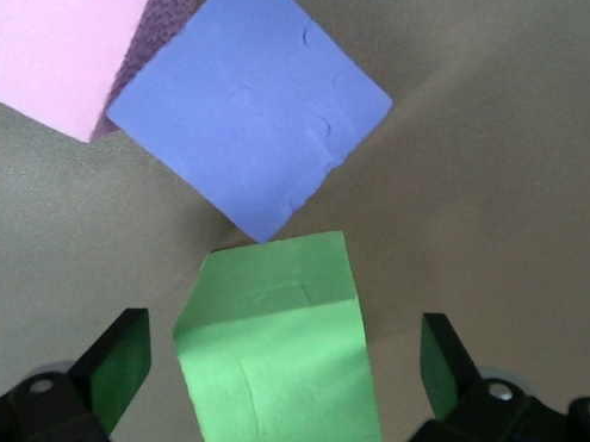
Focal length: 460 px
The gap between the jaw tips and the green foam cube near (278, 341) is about one inch.
